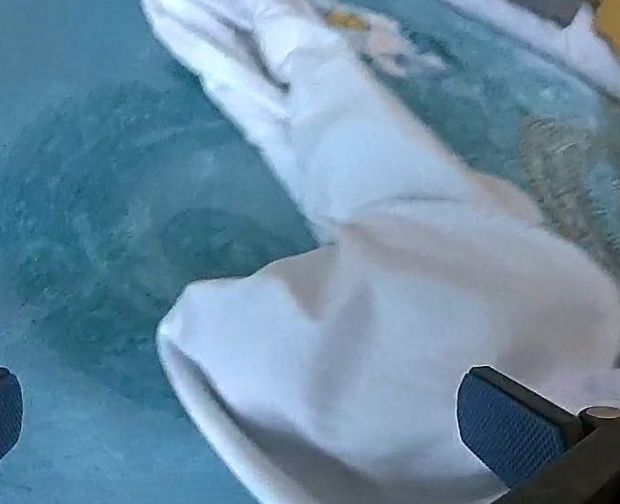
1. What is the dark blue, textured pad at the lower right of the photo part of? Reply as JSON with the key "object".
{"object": "gripper"}
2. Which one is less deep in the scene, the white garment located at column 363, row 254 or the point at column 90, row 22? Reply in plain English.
The white garment located at column 363, row 254.
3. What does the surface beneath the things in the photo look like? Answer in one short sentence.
It is a blue-green surface with a mottled pattern.
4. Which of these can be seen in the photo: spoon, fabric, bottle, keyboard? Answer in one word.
Fabric
